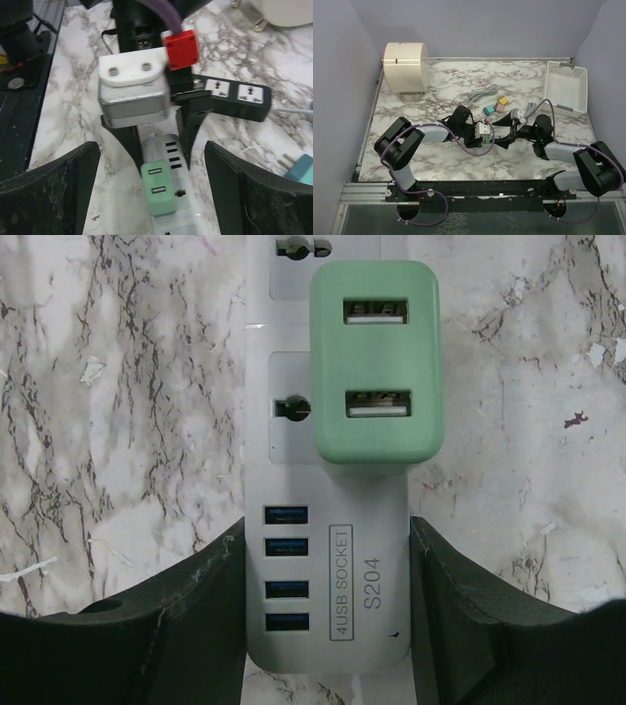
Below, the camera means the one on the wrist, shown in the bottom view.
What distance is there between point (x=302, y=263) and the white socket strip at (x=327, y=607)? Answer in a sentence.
The distance from point (x=302, y=263) to the white socket strip at (x=327, y=607) is 103 millimeters.

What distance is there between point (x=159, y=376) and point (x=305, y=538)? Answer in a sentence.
The distance from point (x=159, y=376) to point (x=305, y=538) is 90 millimeters.

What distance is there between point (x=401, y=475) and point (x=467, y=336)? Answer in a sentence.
The distance from point (x=401, y=475) to point (x=467, y=336) is 68 millimeters.

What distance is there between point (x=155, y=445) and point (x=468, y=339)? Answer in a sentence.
The distance from point (x=155, y=445) to point (x=468, y=339) is 125 millimeters.

